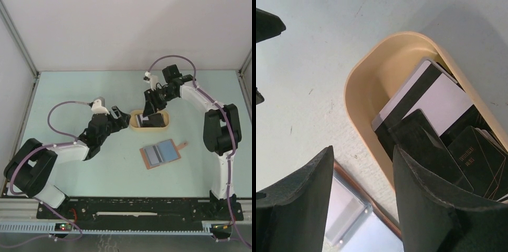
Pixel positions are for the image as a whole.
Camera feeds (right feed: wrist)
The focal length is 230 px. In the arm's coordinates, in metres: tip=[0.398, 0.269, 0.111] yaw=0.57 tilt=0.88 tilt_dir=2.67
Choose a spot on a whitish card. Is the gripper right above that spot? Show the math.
Whitish card: at (440, 102)
Spot straight below the gripper: (404, 133)
Offset right in the picture ≈ 0.031 m
Offset up in the picture ≈ 0.029 m
Picture right, in the arm's axes = (cos(yaw), sin(yaw)) = (cos(0.57), sin(0.57)) = (0.842, 0.540)
Picture up, in the arm's axes = (-sin(yaw), cos(yaw)) = (-0.540, 0.842)
Move = offset right × picture right + offset up × picture up = 0.031 × (0.842, 0.540) + 0.029 × (-0.540, 0.842) = (0.010, 0.041) m
New position = tip + move = (0.398, 0.269) + (0.010, 0.041) = (0.408, 0.310) m
Distance to move = √(0.010² + 0.041²) = 0.042 m
Lined up (within 0.02 m)? 0.042 ≥ 0.02, so no
